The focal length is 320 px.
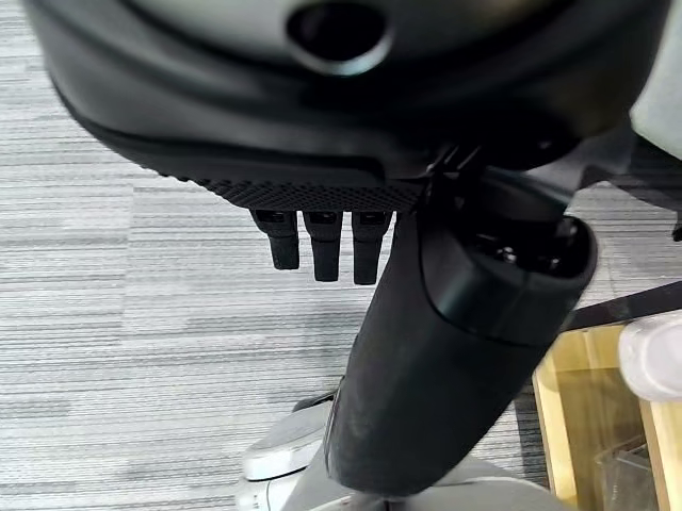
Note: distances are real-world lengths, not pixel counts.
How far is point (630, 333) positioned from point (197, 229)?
636 mm

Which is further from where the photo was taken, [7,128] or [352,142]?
[7,128]

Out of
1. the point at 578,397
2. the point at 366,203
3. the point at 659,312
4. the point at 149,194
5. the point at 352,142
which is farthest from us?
the point at 149,194

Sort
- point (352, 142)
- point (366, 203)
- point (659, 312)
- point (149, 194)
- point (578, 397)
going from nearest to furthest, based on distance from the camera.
point (352, 142) → point (366, 203) → point (659, 312) → point (578, 397) → point (149, 194)

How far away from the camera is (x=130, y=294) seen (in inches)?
21.70

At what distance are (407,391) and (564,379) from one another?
520mm

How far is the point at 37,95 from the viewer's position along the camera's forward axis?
0.63 m

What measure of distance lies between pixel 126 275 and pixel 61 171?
0.24 meters

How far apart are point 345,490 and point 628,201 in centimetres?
83.0

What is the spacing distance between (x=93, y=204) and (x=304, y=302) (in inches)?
16.67

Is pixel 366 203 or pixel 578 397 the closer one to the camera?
pixel 366 203

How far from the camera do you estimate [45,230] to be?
566mm

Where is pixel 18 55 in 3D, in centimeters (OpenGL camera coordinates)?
(-71.1, 44.5, -65.0)

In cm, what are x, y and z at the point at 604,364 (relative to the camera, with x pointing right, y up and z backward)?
(36.6, -14.4, -47.7)

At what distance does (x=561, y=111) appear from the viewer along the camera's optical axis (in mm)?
46

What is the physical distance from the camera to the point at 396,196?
0.231ft

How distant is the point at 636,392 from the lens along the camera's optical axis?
11.84 inches

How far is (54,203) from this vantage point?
22.76 inches

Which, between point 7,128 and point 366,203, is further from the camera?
point 7,128

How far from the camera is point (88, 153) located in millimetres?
606

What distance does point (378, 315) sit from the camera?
0.233 ft

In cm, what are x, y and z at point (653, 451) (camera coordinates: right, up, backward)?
(28.9, -18.0, -30.9)

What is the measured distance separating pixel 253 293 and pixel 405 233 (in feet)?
1.77
